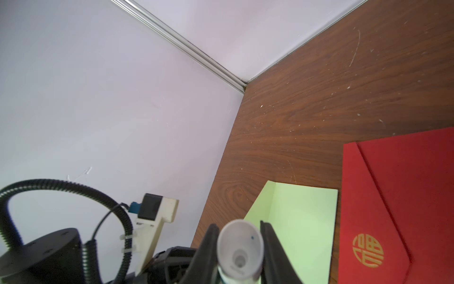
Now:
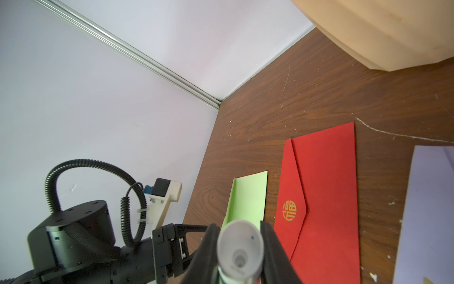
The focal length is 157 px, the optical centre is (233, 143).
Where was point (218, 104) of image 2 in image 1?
[243, 87]
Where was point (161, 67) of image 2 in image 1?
[183, 39]
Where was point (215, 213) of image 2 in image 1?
[242, 215]
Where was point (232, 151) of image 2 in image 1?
[265, 142]
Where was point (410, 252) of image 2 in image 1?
out of view
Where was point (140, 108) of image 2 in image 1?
[159, 86]
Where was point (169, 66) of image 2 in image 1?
[192, 37]
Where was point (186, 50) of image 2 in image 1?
[214, 16]
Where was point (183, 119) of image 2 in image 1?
[205, 102]
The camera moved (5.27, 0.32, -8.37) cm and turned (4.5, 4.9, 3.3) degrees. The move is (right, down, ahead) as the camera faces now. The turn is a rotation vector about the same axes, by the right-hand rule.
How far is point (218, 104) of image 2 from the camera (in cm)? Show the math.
Same point in image 1: (243, 87)
Lens distortion: small
With the camera's turn undone = (243, 87) rotated by (-4.5, -4.9, -3.3) degrees = (227, 101)
Shift in x = 227 - 218 = 9 px, too small to triangulate
Depth by eye ≈ 80.7 cm
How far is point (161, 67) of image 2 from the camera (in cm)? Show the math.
Same point in image 1: (183, 39)
Lens distortion: small, but non-square pixels can throw off triangulation
Depth by eye ≈ 66.0 cm
